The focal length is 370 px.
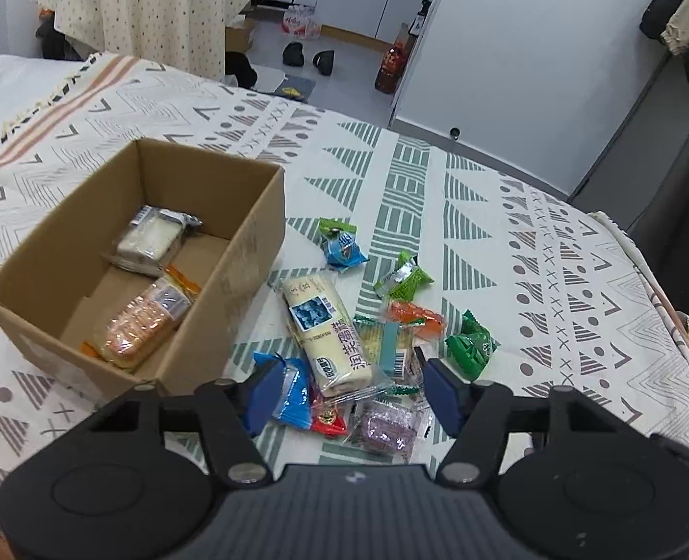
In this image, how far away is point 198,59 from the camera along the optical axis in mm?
723

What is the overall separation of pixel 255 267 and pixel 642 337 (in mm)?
504

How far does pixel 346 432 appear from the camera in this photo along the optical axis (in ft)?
0.809

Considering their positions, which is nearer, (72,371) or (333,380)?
(72,371)

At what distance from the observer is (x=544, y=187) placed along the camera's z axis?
57.65 inches

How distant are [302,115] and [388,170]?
170 millimetres

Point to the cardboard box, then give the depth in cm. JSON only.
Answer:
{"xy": [242, 265], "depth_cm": 22.6}

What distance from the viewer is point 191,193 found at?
305 millimetres

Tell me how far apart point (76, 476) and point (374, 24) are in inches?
107.98

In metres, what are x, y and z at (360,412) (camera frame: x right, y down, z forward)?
(0.011, 0.096, 0.253)

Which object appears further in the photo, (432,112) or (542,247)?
(432,112)

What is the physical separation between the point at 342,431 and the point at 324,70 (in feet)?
6.235

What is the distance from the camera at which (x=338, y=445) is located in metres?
0.247

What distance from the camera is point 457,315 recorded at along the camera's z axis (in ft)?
1.158

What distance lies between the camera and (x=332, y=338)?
265 millimetres

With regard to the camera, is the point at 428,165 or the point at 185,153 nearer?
the point at 185,153

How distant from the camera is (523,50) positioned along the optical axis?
3.483ft

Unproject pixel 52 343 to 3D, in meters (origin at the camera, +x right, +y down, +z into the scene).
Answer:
(-0.151, 0.033, 0.141)
